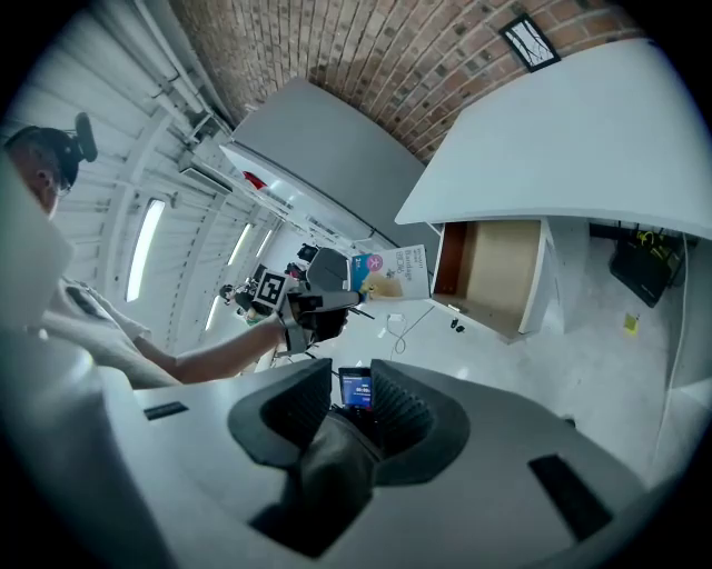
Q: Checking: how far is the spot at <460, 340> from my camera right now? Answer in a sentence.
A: The image puts the spot at <460, 340> at a depth of 83.0 cm.
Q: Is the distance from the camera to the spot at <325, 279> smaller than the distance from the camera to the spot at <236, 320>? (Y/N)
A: Y
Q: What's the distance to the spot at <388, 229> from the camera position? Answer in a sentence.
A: The distance from the camera to the spot at <388, 229> is 83.5 cm.
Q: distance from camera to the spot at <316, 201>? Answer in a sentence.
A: The camera's distance to the spot at <316, 201> comes out to 72.9 cm.
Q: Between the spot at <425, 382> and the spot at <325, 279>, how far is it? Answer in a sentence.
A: The 3D distance between the spot at <325, 279> and the spot at <425, 382> comes to 136.9 cm.
